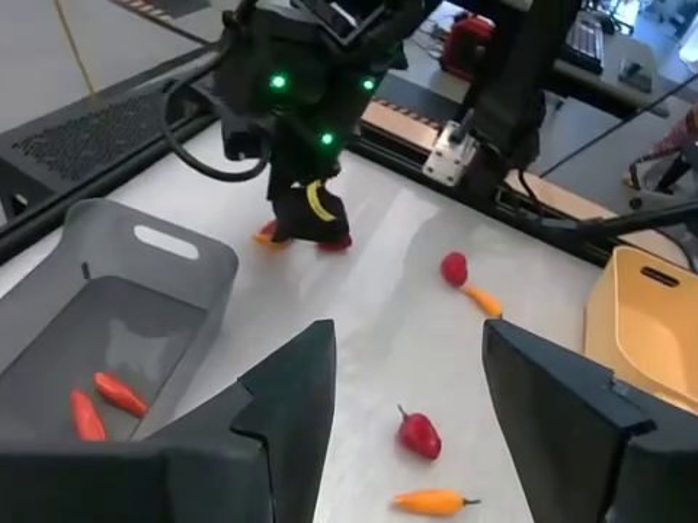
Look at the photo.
How do I get my jaws over to the orange pepper near (436, 501)? Need all three directions.
a. left by 4 cm / down by 23 cm / forward by 18 cm
b. right by 4 cm / up by 23 cm / forward by 18 cm
c. left by 4 cm / up by 23 cm / forward by 18 cm
d. right by 4 cm / down by 23 cm / forward by 18 cm
Answer:
d.
